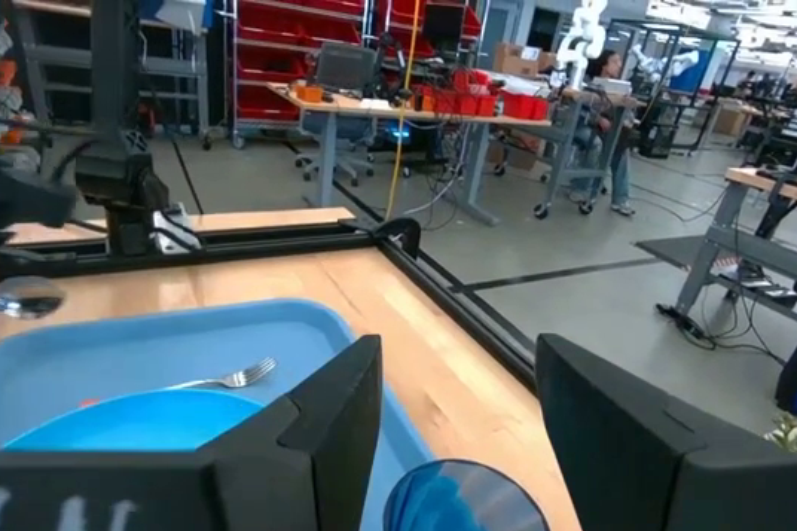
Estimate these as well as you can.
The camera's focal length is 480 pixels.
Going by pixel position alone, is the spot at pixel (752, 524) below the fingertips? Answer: Yes.
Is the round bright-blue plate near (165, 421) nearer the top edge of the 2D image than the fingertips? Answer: No.
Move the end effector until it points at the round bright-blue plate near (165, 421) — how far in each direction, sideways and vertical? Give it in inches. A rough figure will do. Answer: Adjust 9 inches to the left and 8 inches down.
